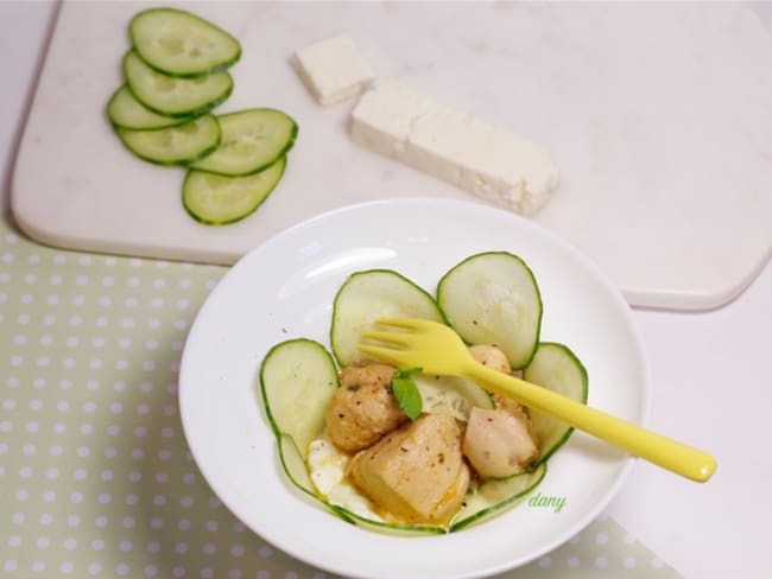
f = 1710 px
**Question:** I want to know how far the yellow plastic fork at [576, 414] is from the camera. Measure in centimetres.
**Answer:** ~62.9 cm.

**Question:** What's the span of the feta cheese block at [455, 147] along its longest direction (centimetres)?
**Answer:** ~9.9 cm.

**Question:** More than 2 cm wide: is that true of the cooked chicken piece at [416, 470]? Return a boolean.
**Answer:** True

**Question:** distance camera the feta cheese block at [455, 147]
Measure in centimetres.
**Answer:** ~80.1 cm.

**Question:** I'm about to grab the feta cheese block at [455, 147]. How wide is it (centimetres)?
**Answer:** ~3.1 cm.

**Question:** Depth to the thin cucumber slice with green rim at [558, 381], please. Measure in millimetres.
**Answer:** ~657 mm.

